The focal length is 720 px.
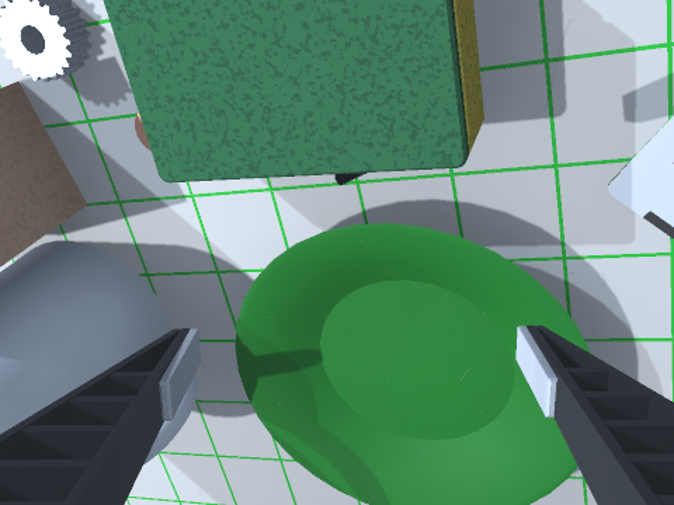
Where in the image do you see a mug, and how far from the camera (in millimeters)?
(28, 349), 273 millimeters

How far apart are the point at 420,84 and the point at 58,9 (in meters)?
0.144

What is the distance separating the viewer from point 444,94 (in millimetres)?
202

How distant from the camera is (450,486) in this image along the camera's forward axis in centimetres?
31.2

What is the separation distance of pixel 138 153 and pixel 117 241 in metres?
0.047

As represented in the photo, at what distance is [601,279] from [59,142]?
0.223 m

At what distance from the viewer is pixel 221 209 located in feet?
0.968

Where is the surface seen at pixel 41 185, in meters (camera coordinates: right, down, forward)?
(-0.119, -0.027, 0.294)

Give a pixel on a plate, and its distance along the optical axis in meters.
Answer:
(403,368), 0.301 meters

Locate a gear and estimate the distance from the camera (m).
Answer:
[31, 44], 0.274 m

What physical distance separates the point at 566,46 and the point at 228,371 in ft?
0.680

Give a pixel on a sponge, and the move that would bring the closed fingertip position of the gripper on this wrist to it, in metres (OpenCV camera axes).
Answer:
(301, 84), offset (-0.015, -0.069, 0.061)

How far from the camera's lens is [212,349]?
1.101 ft

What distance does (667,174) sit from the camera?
23.1 cm

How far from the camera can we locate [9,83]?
0.975ft

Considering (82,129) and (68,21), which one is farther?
(82,129)

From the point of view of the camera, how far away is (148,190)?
0.302 metres

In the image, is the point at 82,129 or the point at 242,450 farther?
the point at 242,450

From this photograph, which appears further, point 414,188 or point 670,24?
point 414,188

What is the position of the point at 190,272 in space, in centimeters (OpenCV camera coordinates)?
(-6.4, 0.9, 31.7)

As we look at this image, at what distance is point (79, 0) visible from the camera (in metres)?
0.269
